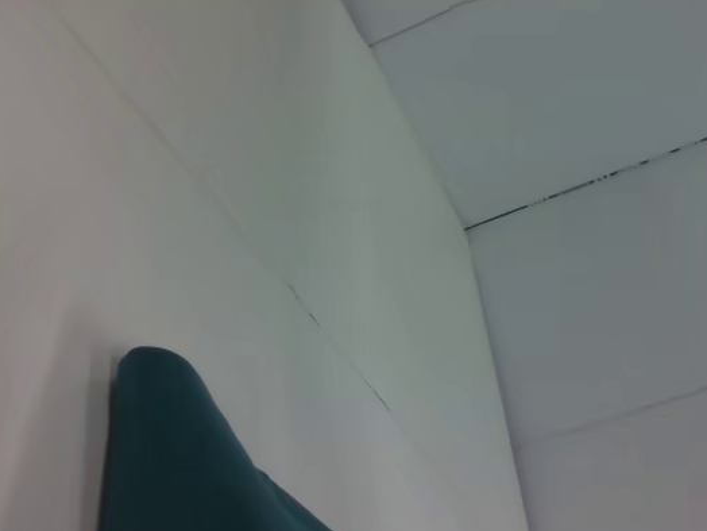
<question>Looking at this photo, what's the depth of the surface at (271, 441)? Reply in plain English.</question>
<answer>Around 42.7 cm.</answer>
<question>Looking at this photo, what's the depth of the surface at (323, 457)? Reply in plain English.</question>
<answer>Around 48.2 cm.</answer>
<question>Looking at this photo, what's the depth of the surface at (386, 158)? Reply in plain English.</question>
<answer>Around 94.4 cm.</answer>
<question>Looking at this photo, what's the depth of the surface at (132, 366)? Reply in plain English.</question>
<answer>Around 32.1 cm.</answer>
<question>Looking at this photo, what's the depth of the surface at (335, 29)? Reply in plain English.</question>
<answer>Around 92.0 cm.</answer>
